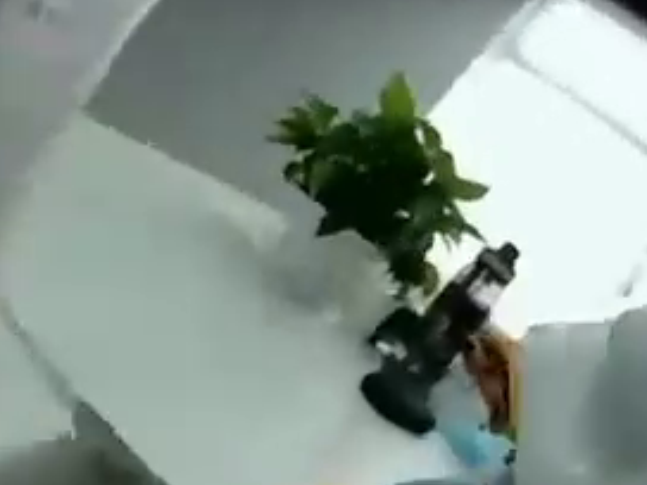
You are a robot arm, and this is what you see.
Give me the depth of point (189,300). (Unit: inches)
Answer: 17.3 in.
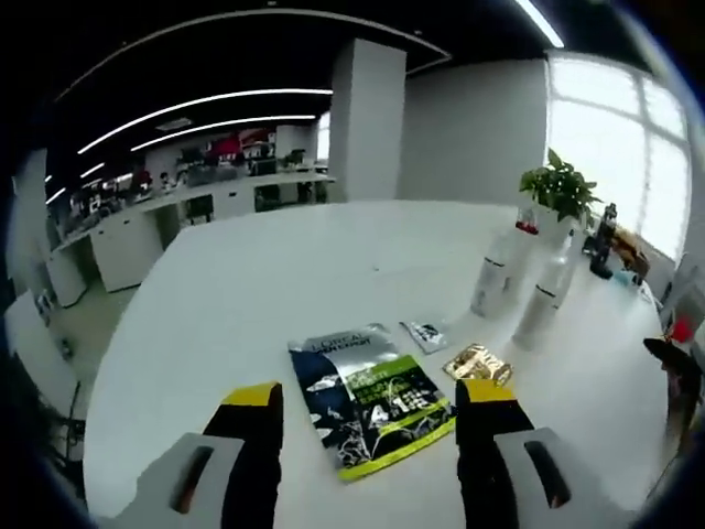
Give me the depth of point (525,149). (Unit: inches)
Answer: 65.9 in.
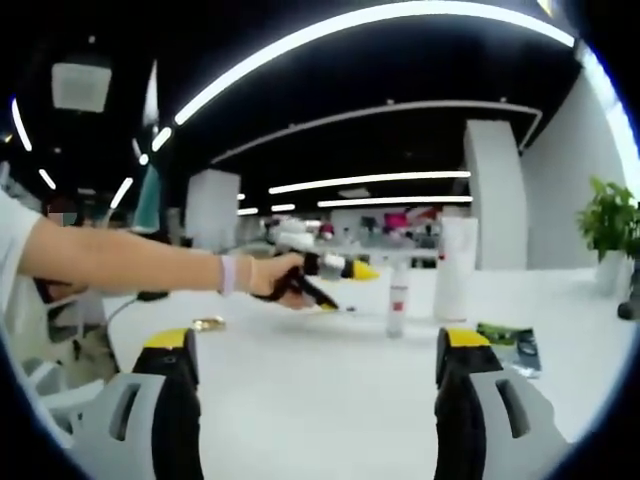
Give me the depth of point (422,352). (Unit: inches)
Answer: 9.5 in.
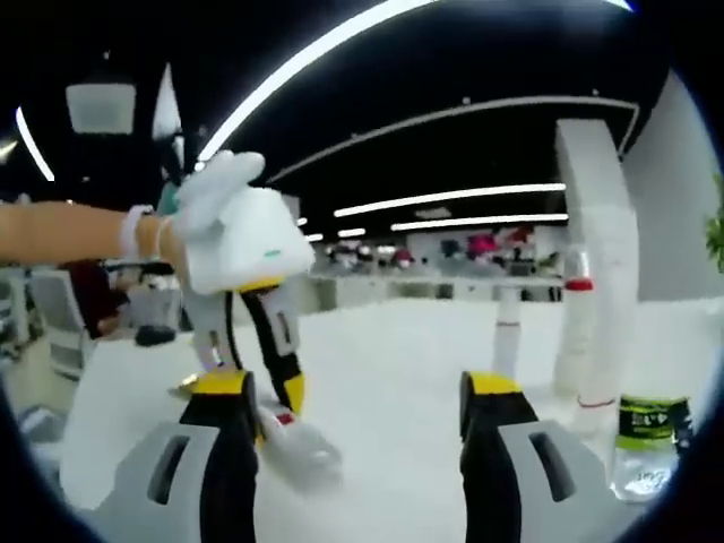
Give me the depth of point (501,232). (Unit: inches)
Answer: 165.5 in.
